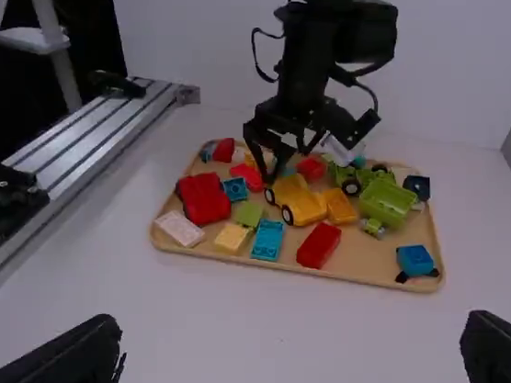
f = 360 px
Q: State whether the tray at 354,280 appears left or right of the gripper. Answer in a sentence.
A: Measured against the claw, the tray at 354,280 lies right.
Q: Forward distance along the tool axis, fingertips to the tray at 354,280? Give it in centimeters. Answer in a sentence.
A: Looking down the gripper's axis, the fingertips are behind the tray at 354,280 by 27.9 centimeters.
